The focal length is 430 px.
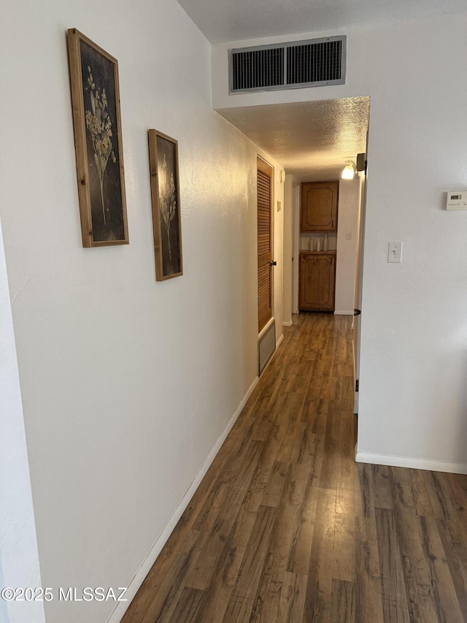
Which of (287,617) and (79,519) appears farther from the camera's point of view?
(287,617)

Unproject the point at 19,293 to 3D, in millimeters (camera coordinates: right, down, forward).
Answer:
(-515, -44, 1038)

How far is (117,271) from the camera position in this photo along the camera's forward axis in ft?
4.88

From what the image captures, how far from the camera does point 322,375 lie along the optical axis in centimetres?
407

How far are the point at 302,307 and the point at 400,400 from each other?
461 cm

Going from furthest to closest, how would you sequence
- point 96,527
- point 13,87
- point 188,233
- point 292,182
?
1. point 292,182
2. point 188,233
3. point 96,527
4. point 13,87

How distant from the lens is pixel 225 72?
2.45 meters

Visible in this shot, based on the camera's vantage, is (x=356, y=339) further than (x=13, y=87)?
Yes

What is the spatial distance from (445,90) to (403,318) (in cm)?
119

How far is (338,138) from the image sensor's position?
327cm

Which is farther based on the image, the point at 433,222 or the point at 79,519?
the point at 433,222

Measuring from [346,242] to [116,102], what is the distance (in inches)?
222

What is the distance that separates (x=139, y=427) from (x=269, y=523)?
34.5 inches

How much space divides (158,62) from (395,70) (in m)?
1.25

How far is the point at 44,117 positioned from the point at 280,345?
167 inches

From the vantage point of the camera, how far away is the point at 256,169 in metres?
3.69

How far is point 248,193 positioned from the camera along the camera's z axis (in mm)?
3422

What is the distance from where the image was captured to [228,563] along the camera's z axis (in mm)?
1837

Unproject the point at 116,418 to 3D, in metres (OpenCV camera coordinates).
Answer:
(-0.41, 0.38, 1.51)

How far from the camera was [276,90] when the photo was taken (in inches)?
92.8

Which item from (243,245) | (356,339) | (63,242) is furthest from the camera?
(356,339)

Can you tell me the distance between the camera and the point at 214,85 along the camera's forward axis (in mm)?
2473

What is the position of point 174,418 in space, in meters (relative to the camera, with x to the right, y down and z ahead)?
(-0.28, 0.50, 2.04)
